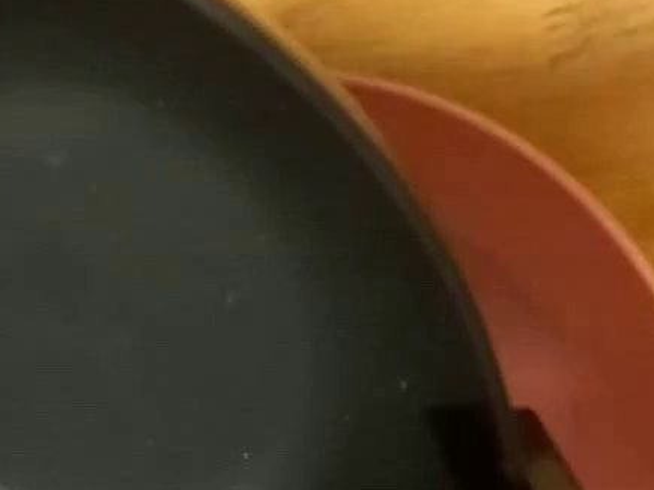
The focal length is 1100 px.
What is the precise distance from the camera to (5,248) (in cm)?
21.1

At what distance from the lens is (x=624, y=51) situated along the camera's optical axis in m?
0.251

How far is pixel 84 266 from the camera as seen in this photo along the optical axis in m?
0.210

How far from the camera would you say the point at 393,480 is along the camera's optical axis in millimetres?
192

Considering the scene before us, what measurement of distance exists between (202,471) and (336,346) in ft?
0.149

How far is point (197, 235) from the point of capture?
20.3 cm

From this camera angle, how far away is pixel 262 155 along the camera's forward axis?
18.8 centimetres

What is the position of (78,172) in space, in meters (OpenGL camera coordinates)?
(-0.045, 0.013, -0.202)

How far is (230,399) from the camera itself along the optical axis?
216 millimetres

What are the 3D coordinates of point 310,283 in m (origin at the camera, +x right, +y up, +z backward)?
(-0.003, -0.007, -0.199)

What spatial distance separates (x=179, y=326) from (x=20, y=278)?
0.033m

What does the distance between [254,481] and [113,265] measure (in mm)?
52

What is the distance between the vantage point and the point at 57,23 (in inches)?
7.02

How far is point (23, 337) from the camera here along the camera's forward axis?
0.218 m

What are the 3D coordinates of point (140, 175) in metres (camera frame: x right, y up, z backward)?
(-0.034, 0.012, -0.200)
